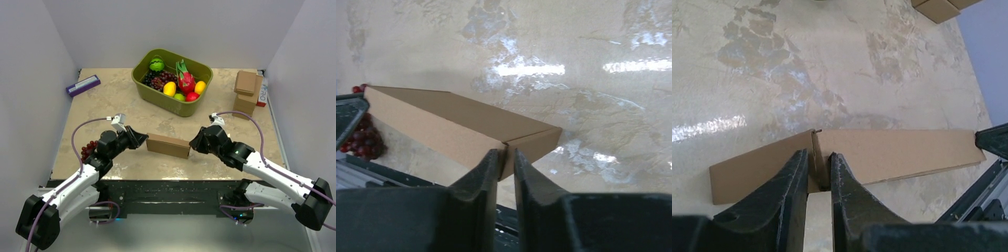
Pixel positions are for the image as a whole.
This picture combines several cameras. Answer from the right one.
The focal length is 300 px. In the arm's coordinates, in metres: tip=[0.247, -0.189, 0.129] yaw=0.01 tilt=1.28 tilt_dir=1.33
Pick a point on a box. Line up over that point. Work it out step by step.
Box: pixel (892, 153)
Where the gripper would land: (770, 169)
Offset right in the image ≈ 0.054 m
Offset up in the image ≈ 0.009 m
Image right, in the arm's axes = (cos(yaw), sin(yaw)) = (cos(0.01), sin(0.01)) = (1.000, 0.010)
Image up, in the arm's axes = (-sin(yaw), cos(yaw)) = (-0.010, 1.000)
Move = offset right × image right + offset up × image up = 0.054 × (1.000, 0.010) + 0.009 × (-0.010, 1.000) = (0.054, 0.010) m
Target = tip + move = (0.247, -0.189) + (0.054, 0.010) = (0.301, -0.179) m
Length of the move = √(0.054² + 0.010²) = 0.055 m
Already lined up (within 0.02 m)? 0.055 ≥ 0.02, so no
